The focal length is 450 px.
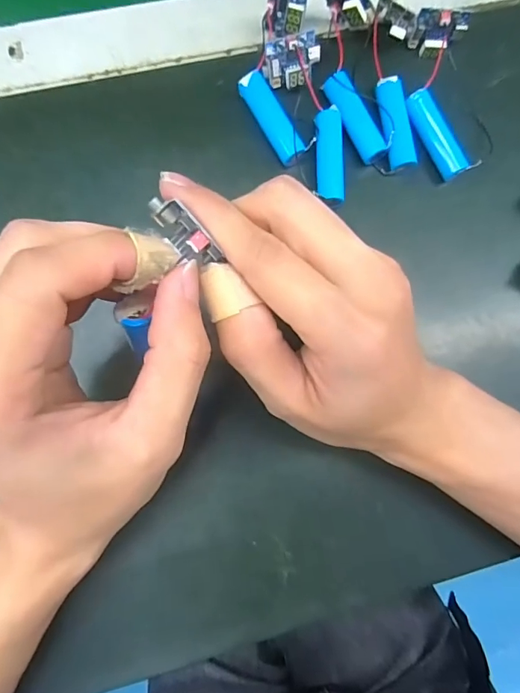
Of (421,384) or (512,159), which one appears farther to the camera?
(512,159)

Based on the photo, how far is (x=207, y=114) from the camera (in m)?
0.255

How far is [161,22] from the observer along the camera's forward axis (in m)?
0.257

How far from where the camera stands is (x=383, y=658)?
0.373m

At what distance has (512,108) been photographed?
0.271 m

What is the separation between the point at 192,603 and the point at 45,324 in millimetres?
171

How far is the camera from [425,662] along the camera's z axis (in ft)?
1.276

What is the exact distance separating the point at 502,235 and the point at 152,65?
0.219 meters

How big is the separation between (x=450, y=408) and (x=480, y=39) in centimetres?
22.6

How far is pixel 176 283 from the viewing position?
0.140 meters

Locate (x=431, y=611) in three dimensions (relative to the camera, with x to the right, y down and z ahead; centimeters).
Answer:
(15.6, 24.1, 40.8)

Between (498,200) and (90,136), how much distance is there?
0.761 ft

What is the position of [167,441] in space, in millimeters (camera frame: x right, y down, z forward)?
(-29, 30, 142)

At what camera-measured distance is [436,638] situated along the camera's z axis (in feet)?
1.321

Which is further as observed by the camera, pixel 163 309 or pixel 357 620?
pixel 357 620

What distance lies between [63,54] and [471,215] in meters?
0.243

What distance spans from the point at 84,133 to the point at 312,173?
128 mm

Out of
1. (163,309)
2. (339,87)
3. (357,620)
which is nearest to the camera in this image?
(163,309)

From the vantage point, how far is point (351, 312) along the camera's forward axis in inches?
5.51

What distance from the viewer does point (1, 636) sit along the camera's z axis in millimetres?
158

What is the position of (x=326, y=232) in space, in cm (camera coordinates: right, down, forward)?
(2.1, -3.6, 14.6)

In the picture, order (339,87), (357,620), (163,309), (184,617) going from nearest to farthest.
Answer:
(163,309), (184,617), (339,87), (357,620)

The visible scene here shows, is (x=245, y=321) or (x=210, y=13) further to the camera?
(x=210, y=13)
